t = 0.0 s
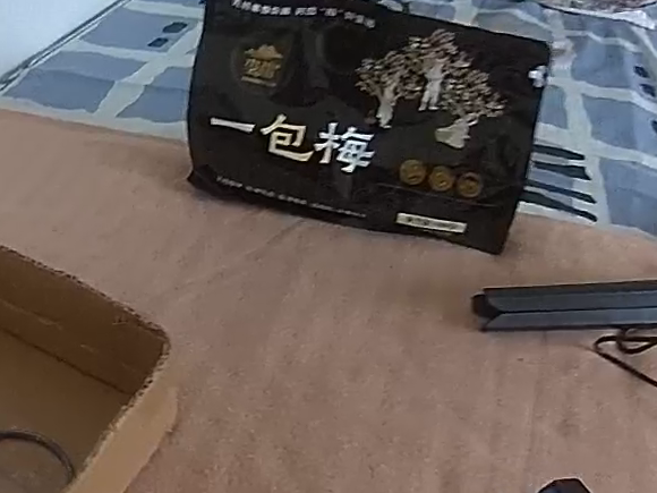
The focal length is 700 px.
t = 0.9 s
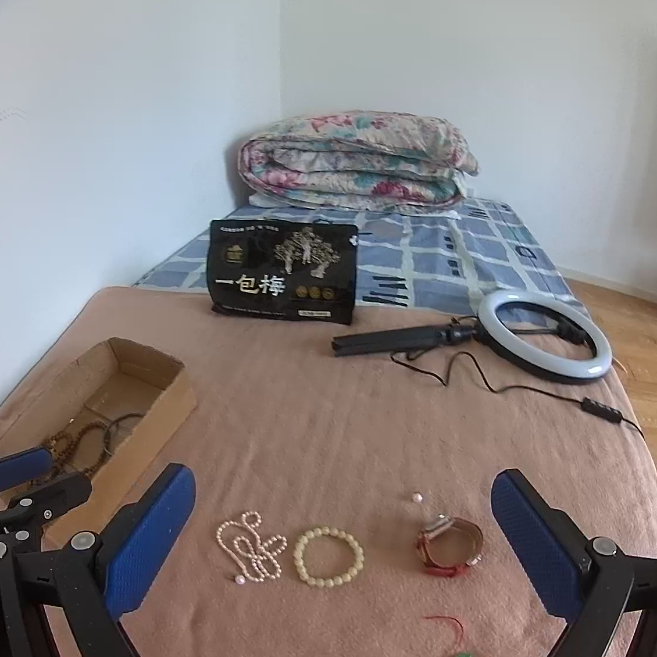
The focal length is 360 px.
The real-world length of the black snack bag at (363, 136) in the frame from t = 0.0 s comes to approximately 9in.
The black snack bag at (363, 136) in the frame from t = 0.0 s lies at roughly 18in from the camera.
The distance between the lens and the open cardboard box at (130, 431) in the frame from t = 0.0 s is 12in.
